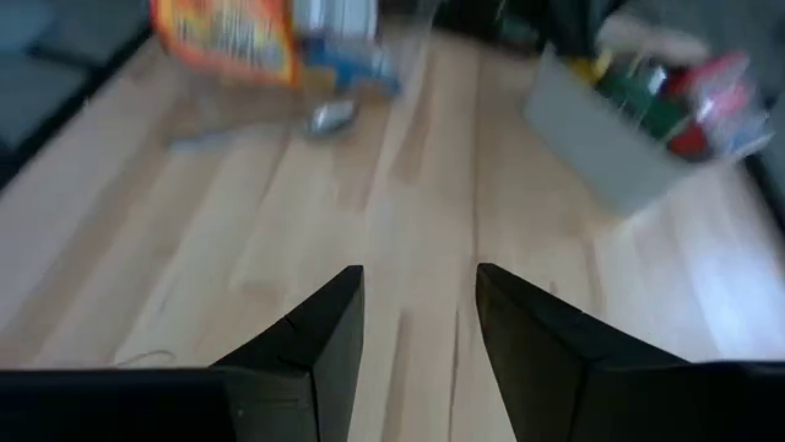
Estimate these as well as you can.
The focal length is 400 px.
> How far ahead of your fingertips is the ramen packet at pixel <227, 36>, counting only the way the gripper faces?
26.7 cm.
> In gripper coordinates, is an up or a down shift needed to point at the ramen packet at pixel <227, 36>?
Up.
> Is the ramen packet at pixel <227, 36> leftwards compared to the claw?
Yes.
